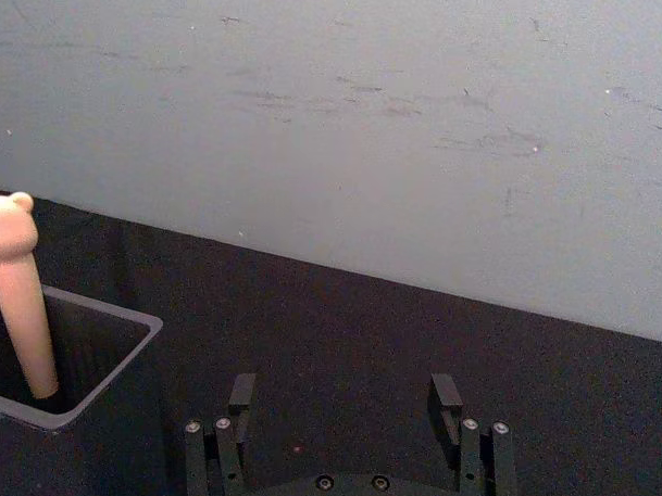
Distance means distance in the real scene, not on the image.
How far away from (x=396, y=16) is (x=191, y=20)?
0.181 metres

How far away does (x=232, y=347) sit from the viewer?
0.324m

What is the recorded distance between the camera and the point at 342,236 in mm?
439

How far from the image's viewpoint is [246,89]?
395 millimetres

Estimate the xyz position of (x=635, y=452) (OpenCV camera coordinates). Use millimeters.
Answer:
(199, 134, 280)

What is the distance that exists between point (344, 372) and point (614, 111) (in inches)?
11.46

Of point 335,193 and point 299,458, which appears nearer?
point 299,458

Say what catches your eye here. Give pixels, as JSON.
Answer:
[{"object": "holder", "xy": [99, 371]}]

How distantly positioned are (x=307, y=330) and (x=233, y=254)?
13.6 centimetres

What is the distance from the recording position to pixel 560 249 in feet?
1.292

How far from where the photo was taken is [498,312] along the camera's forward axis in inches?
15.71

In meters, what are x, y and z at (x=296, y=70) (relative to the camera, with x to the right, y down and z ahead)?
(-0.031, -0.157, 0.377)

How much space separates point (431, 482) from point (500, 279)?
22.9 cm

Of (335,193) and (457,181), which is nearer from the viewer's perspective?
(457,181)

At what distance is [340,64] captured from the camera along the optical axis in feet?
1.203

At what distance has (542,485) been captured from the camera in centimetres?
25.3

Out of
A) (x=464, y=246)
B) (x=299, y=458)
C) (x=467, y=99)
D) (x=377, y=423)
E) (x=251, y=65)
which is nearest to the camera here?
(x=299, y=458)

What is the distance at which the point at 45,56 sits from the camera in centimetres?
42.8
